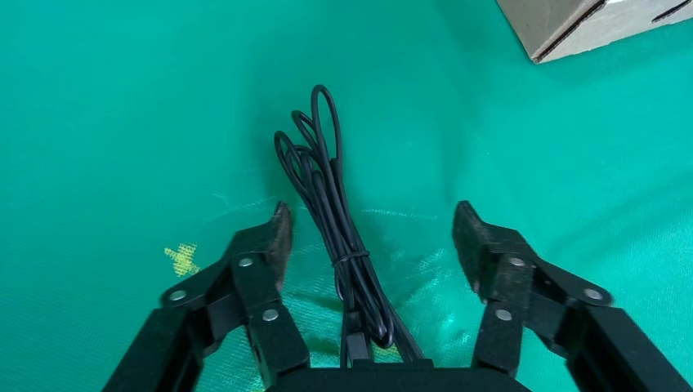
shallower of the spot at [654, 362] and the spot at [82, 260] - The spot at [654, 362]
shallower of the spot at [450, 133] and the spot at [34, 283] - The spot at [34, 283]
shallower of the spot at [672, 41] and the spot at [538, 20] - The spot at [538, 20]
